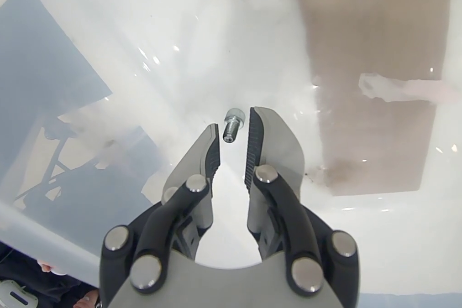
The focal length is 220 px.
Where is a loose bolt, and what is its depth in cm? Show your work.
Position in the image: (230, 131)
Endpoints: (227, 143), (238, 108)
Size in the image = √((238 − 227)² + (143 − 108)²) = 37 px
Physical size ≈ 2.4 cm
Depth = focal length × physical size ÷ size in the image = 220 × 2.4 ÷ 37 = 14.3 cm
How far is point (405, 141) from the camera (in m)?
0.135
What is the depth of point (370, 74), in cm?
11.1
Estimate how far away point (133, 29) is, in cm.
11.5
